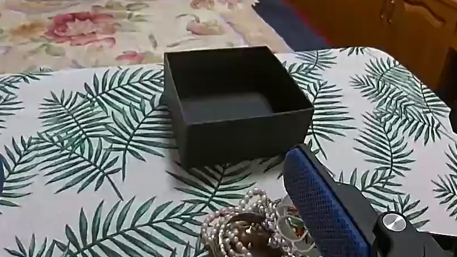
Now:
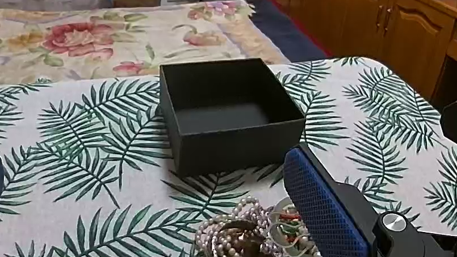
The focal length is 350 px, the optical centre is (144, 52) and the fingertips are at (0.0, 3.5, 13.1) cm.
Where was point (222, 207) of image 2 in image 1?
[228, 199]
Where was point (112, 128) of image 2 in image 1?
[115, 117]
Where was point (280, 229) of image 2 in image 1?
[288, 222]
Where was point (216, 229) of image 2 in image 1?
[223, 222]
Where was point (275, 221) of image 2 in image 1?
[283, 214]
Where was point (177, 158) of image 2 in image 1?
[182, 148]
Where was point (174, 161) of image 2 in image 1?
[179, 151]
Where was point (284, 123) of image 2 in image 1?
[291, 113]
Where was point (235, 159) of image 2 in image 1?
[241, 149]
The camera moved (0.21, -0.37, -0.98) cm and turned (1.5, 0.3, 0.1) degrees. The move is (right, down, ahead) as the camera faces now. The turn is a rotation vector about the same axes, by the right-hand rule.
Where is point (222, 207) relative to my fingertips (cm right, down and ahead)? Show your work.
Same point in image 1: (228, 199)
Lens distortion: too large to triangulate
Depth ~ 28.5 cm
Right of the camera ~ 7.0 cm
Down from the camera ~ 13.9 cm
From the fingertips = (right, down, depth) - fingertips = (7.0, 13.9, 28.5) - (0.0, 3.5, 13.1) = (7.0, 10.4, 15.4) cm
Between the fingers? no
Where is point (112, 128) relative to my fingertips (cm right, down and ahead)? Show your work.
Same point in image 1: (115, 117)
Lens distortion: small
With the camera's turn undone = (115, 117) rotated by (-1.5, -0.3, -0.1) degrees = (113, 127)
Shift in x = 113 - 112 = 1 px, too small to triangulate
Depth ~ 39.1 cm
Right of the camera ~ -3.6 cm
Down from the camera ~ 8.7 cm
From the fingertips = (right, down, depth) - fingertips = (-3.6, 8.7, 39.1) - (0.0, 3.5, 13.1) = (-3.6, 5.2, 26.0) cm
Between the fingers? no
